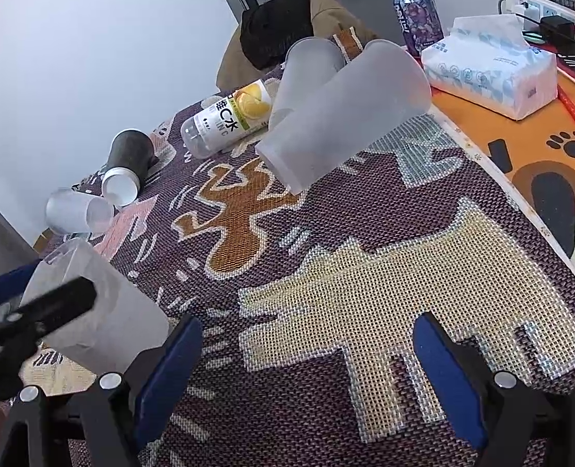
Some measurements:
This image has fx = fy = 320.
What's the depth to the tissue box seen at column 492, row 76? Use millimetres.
221 millimetres.
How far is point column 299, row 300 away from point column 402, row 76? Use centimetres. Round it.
20 centimetres.
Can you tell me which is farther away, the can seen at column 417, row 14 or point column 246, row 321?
The can seen at column 417, row 14.
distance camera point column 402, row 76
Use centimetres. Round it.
23 centimetres.
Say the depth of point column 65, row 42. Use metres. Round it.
1.32 metres.
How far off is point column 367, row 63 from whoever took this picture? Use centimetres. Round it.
24 centimetres.
